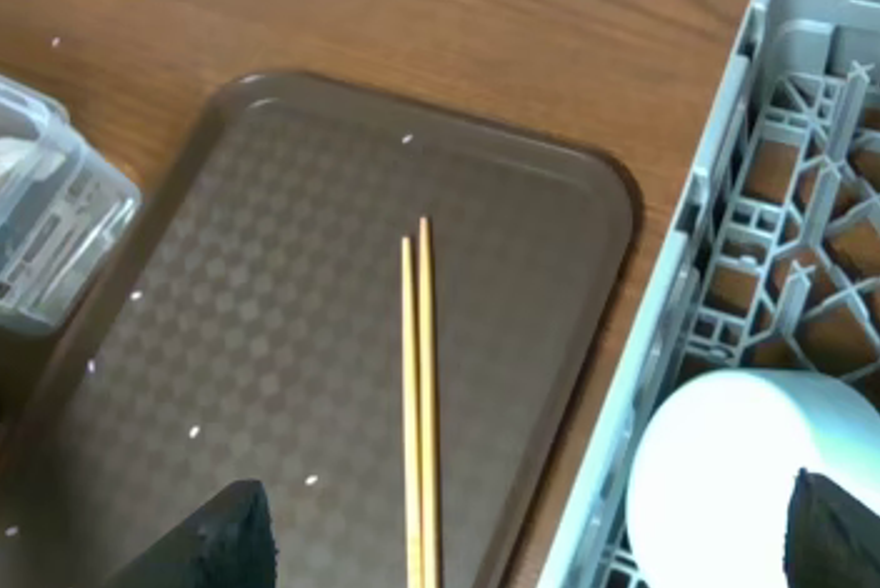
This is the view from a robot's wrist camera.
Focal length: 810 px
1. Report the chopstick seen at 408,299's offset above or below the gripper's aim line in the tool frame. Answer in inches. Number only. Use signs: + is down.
5.9
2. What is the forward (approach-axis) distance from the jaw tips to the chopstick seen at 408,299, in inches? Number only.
13.5
